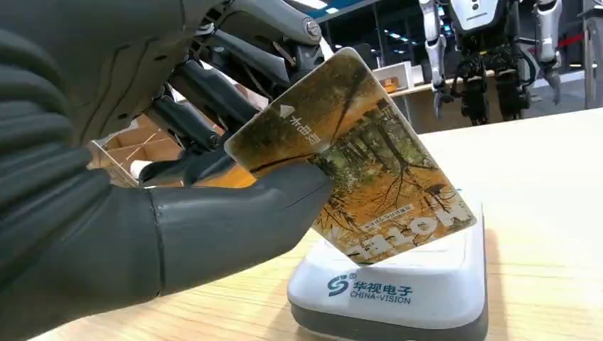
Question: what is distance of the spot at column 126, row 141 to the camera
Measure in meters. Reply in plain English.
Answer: From the viewpoint of this photo, the spot at column 126, row 141 is 0.399 meters away.

